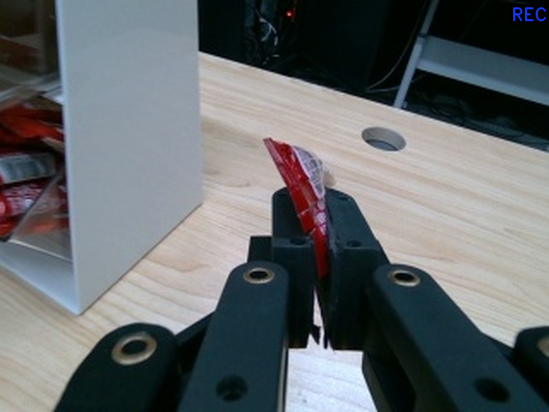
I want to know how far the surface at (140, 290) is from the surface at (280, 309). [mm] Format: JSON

{"answer_mm": 202}

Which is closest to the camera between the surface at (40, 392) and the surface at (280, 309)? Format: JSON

{"answer": "surface at (280, 309)"}

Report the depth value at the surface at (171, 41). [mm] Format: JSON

{"answer_mm": 203}

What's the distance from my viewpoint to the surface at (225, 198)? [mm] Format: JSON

{"answer_mm": 317}

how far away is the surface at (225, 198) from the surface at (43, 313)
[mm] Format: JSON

{"answer_mm": 153}

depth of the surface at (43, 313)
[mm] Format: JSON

{"answer_mm": 225}

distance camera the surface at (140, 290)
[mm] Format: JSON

{"answer_mm": 242}

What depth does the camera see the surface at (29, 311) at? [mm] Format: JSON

{"answer_mm": 225}

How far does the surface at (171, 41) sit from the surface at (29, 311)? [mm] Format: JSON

{"answer_mm": 180}

